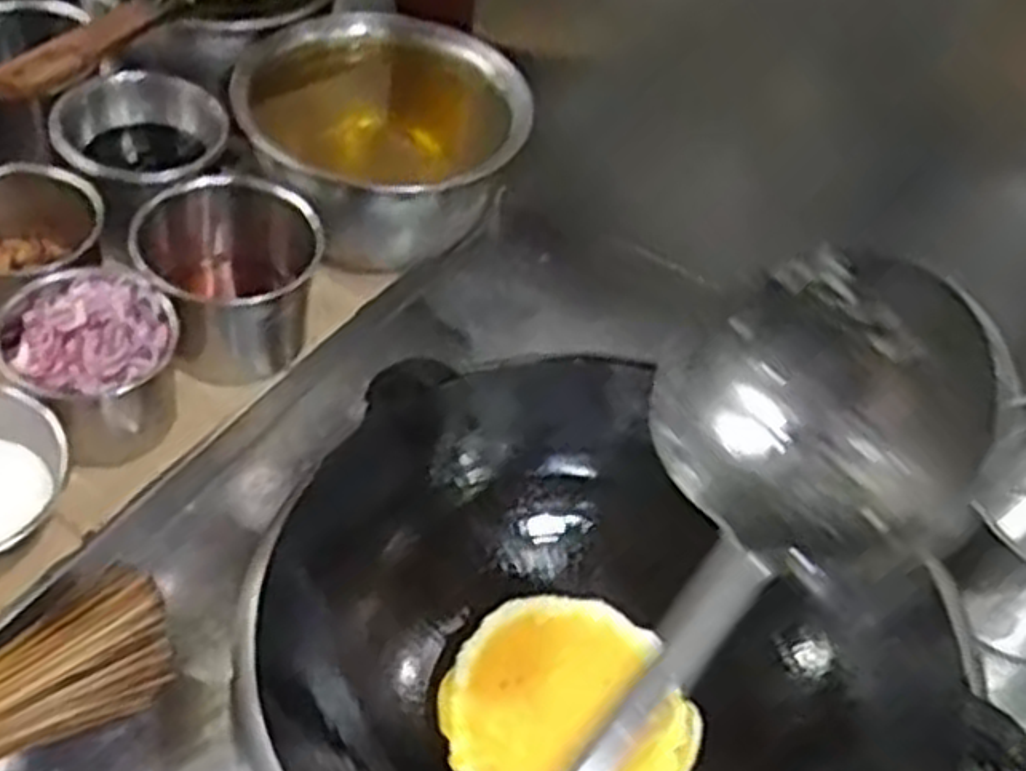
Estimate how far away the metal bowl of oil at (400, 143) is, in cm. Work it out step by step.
Opposite edges: (229, 108), (534, 108)
Real span ≈ 28.4 cm
Apparent span = 534 − 229 = 305 px
Focal length ≈ 1100 px
Distance from the camera = focal length × real span / apparent span = 1100 × 28.4 / 305 = 102.4 cm
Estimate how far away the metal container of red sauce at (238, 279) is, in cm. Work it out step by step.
Opposite edges: (229, 173), (229, 385)
Real span ≈ 18.2 cm
Apparent span = 385 − 173 = 212 px
Distance from the camera = focal length × real span / apparent span = 1100 × 18.2 / 212 = 94.4 cm
